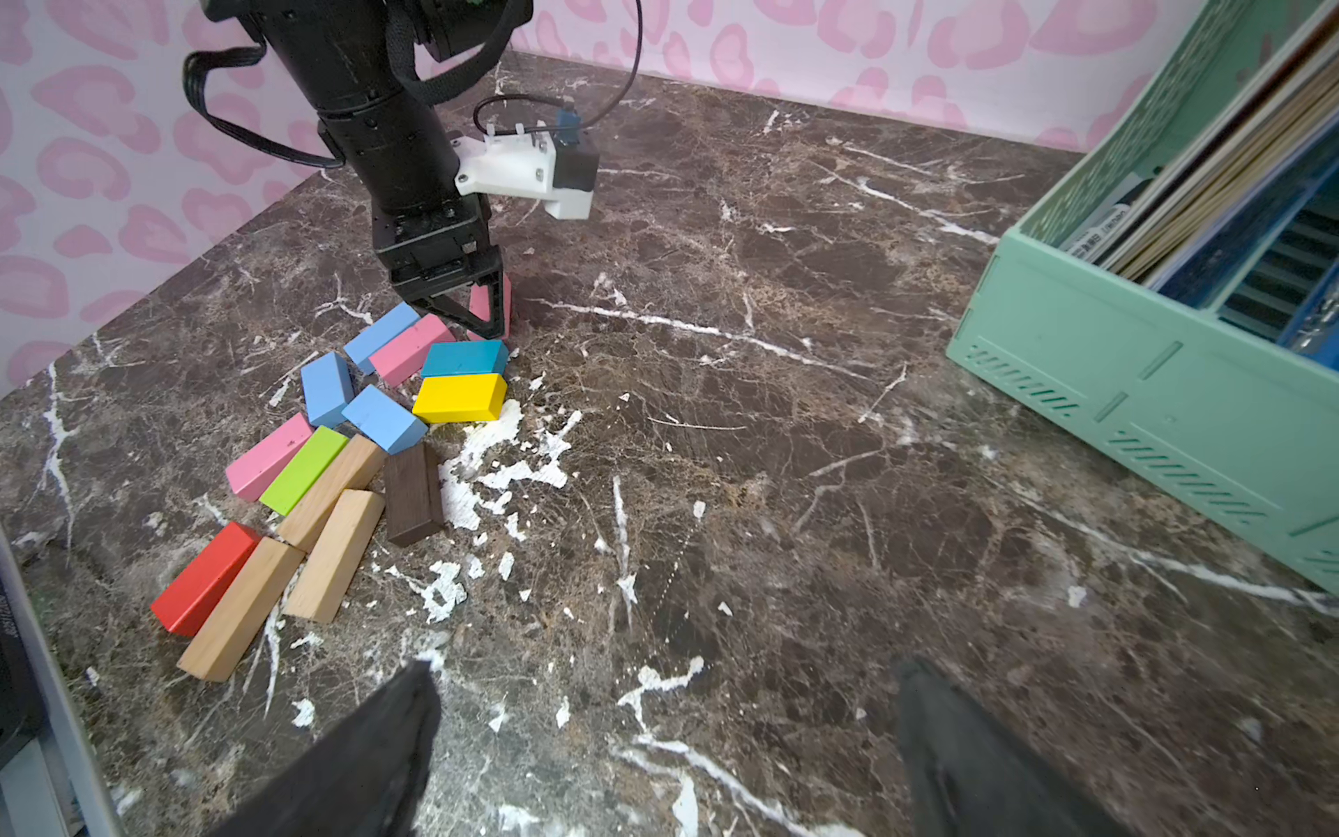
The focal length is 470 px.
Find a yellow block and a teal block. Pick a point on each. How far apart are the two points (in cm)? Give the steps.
Yellow block: at (460, 397), depth ≈ 33.8 cm
Teal block: at (463, 357), depth ≈ 35.8 cm
Gap in the image plane ≈ 3.0 cm
Depth gap = 35.8 - 33.8 = 2.0 cm
Distance = √(gap in the image plane² + depth gap²) = √(3.0² + 2.0²) = 3.6 cm
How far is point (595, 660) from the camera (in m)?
0.25
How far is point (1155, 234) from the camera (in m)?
0.20
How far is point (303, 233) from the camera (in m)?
0.51
